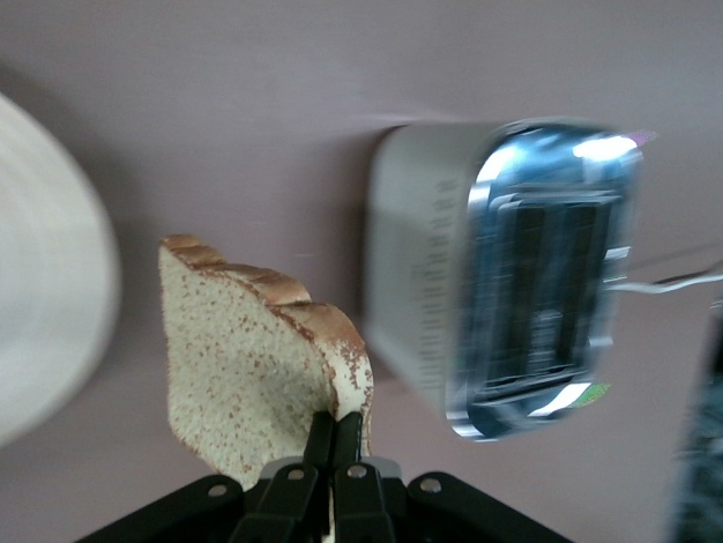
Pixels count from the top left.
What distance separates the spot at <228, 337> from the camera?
17.5 centimetres
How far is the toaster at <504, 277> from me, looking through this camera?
31.2 centimetres
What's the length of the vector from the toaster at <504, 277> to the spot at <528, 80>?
28.6 centimetres
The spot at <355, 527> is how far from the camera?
8.8 centimetres
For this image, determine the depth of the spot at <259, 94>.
38.0 centimetres
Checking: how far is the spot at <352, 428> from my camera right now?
14.5 centimetres
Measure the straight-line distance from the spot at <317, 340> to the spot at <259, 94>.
29.8 centimetres
